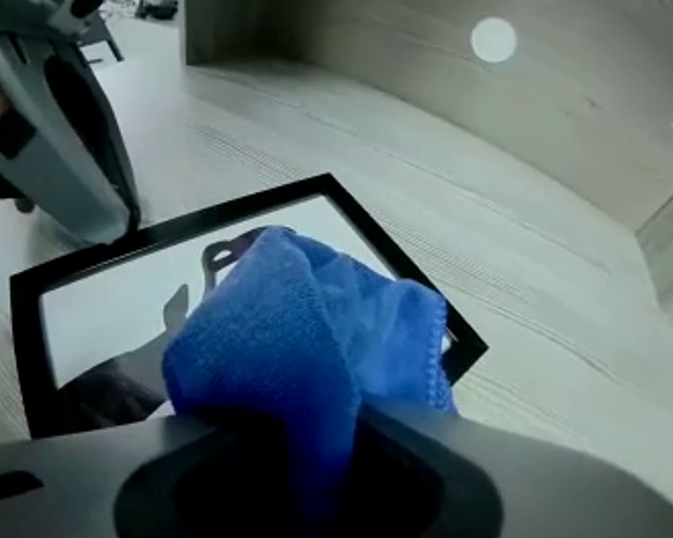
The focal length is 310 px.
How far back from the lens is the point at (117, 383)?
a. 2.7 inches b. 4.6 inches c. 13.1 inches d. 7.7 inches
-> b
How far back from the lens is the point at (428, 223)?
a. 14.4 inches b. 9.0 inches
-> b
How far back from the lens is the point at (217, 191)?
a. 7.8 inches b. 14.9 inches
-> a
